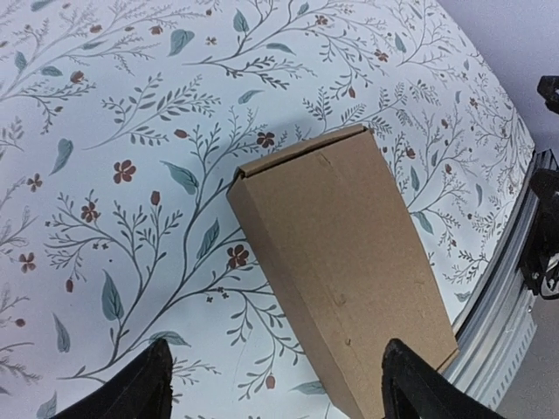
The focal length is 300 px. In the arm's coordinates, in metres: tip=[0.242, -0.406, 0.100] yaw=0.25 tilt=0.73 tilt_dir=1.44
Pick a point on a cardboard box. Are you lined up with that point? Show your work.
Cardboard box: pixel (319, 207)
Where the gripper would land, going straight down: (229, 319)
Error right in the picture: about 0.040 m
Error up in the picture: about 0.066 m
Picture right, in the arm's axes = (cos(yaw), sin(yaw)) = (cos(0.25), sin(0.25)) = (0.969, 0.247)
Picture up, in the arm's axes = (-sin(yaw), cos(yaw)) = (-0.247, 0.969)
Move = error right * picture right + error up * picture up = 0.040 * (0.969, 0.247) + 0.066 * (-0.247, 0.969) = (0.022, 0.074) m
Target = tip + move = (0.242, -0.406) + (0.022, 0.074) = (0.264, -0.332) m
Distance to move = sqrt(0.022^2 + 0.074^2) = 0.077 m
Lined up (within 0.02 m)? 0.077 >= 0.02, so no
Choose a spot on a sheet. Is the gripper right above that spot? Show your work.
Sheet: pixel (136, 102)
Where the gripper would land, going straight down: (229, 319)
Error right in the picture: about -0.077 m
Error up in the picture: about 0.147 m
Picture right, in the arm's axes = (cos(yaw), sin(yaw)) = (cos(0.25), sin(0.25)) = (0.969, 0.247)
Picture up, in the arm's axes = (-sin(yaw), cos(yaw)) = (-0.247, 0.969)
Move = error right * picture right + error up * picture up = -0.077 * (0.969, 0.247) + 0.147 * (-0.247, 0.969) = (-0.111, 0.123) m
Target = tip + move = (0.242, -0.406) + (-0.111, 0.123) = (0.131, -0.283) m
Distance to move = sqrt((-0.111)^2 + 0.123^2) = 0.166 m
Lined up (within 0.02 m)? 0.166 >= 0.02, so no
